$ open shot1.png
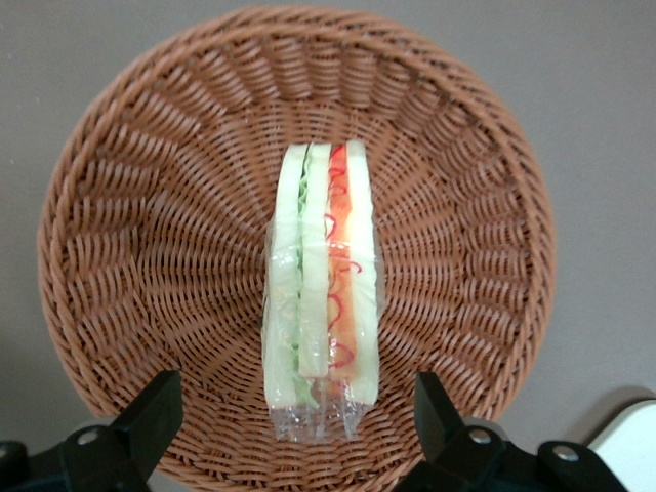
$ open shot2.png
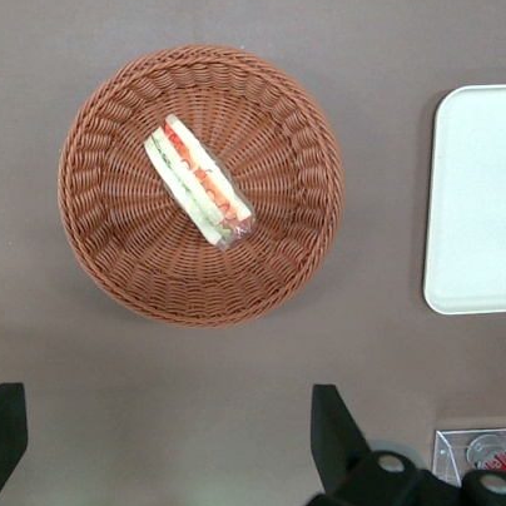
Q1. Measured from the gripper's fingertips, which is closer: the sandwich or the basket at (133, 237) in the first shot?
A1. The sandwich

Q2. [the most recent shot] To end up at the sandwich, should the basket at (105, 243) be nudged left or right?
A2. Right

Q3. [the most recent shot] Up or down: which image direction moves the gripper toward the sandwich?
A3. Up

